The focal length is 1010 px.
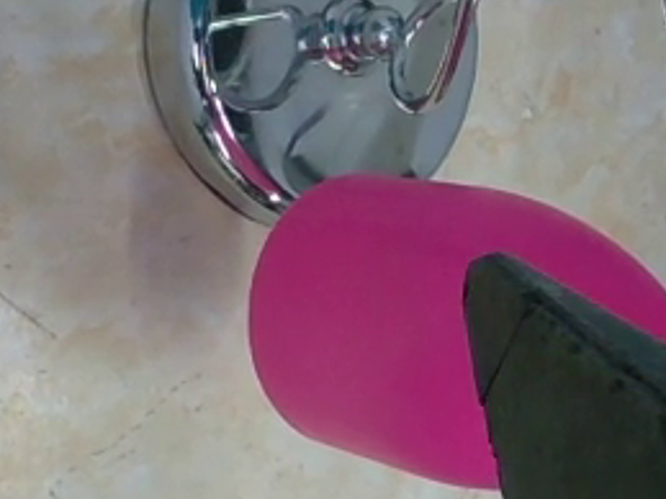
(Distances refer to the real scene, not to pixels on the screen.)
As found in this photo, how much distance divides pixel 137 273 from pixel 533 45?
22.2 cm

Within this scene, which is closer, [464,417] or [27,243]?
[464,417]

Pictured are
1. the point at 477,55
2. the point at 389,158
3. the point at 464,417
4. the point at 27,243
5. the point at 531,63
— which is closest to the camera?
the point at 464,417

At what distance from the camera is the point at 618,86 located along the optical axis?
1.668 feet

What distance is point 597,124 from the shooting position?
50.1 centimetres

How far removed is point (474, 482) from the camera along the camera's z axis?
0.256 meters

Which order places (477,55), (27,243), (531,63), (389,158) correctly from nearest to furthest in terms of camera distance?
(27,243)
(389,158)
(477,55)
(531,63)

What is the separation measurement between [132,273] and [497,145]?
0.618 ft

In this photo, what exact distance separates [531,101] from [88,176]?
22.4 cm

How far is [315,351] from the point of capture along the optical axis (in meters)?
0.270

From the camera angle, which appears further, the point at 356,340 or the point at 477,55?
the point at 477,55

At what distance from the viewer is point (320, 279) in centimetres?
26.8

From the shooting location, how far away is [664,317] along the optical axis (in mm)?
238

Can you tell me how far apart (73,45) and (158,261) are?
81mm

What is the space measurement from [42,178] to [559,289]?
8.81 inches

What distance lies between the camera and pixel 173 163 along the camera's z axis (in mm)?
350

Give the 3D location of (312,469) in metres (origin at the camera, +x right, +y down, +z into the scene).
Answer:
(-0.009, 0.085, 0.407)

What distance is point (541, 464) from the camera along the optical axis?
0.416 ft

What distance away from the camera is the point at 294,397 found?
28.3 centimetres

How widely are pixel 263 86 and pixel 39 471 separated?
0.151 meters

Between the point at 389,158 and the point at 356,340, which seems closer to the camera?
the point at 356,340

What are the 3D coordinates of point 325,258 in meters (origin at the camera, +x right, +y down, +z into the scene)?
(-0.003, 0.002, 0.268)

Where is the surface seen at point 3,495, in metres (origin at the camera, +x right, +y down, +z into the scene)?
(-0.107, 0.080, 0.322)
